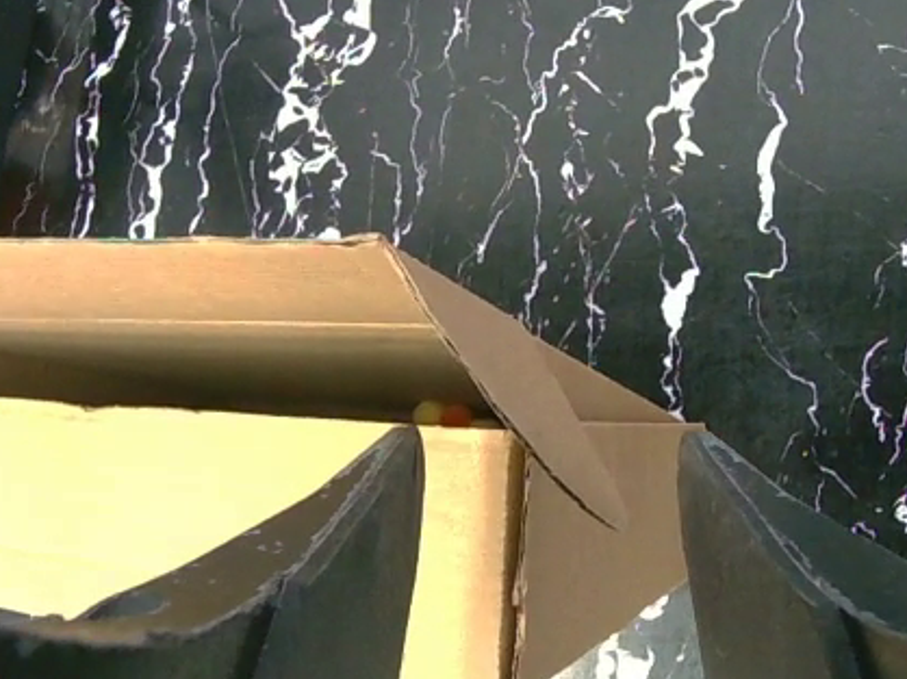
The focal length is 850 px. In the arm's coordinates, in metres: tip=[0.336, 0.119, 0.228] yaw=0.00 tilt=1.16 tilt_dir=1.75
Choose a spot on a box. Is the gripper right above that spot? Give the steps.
Box: pixel (83, 413)
Spot straight below the gripper: (752, 507)
Offset right in the picture ≈ -0.147 m
Offset up in the picture ≈ 0.019 m
Picture right, in the arm's axes = (cos(yaw), sin(yaw)) = (cos(0.00), sin(0.00)) = (1.000, 0.000)
Picture up, in the arm's axes = (-sin(yaw), cos(yaw)) = (0.000, 1.000)
Move = offset right · picture right + offset up · picture up = -0.147 · (1.000, 0.000) + 0.019 · (0.000, 1.000) = (-0.147, 0.019) m
Target = tip + move = (0.336, 0.119) + (-0.147, 0.019) = (0.189, 0.138) m
Distance to move = √((-0.147)² + 0.019²) = 0.148 m
Lined up (within 0.02 m)? 0.148 ≥ 0.02, so no
